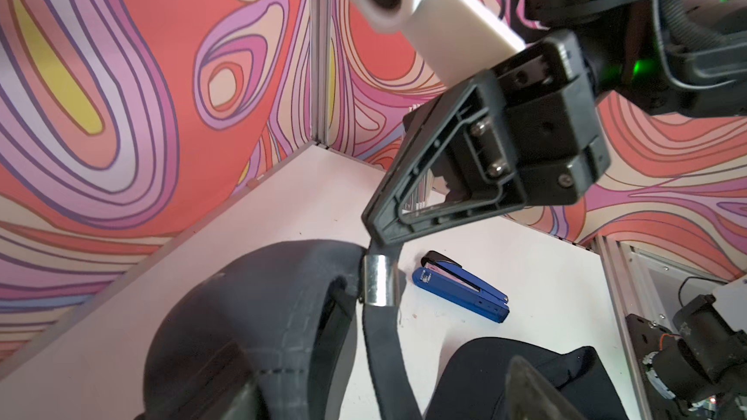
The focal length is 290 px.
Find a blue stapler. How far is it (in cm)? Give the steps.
Location: (442, 277)
Endpoints: (421, 266), (508, 309)
Apparent size = sqrt((508 - 421)^2 + (309 - 266)^2) = 97 px
Real size ≈ 14.5 cm
Depth = focal length * real size / apparent size = 290 * 14.5 / 97 = 43.4 cm
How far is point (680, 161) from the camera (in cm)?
54.2
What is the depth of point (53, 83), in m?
0.307
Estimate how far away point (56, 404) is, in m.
0.301
